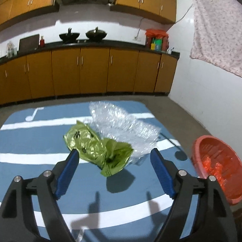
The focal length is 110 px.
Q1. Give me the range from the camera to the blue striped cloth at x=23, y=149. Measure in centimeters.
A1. Approximately 18.6 centimeters.

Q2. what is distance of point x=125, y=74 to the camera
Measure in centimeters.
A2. Estimated at 152.1 centimeters.

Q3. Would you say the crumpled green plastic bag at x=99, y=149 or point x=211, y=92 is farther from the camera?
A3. Point x=211, y=92 lies farther out.

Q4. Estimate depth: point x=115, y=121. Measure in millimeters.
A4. 275 millimeters or so.

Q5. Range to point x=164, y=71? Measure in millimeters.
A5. The depth is 1647 millimeters.

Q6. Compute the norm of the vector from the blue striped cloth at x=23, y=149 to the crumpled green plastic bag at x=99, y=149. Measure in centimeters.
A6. roughly 18.7 centimeters

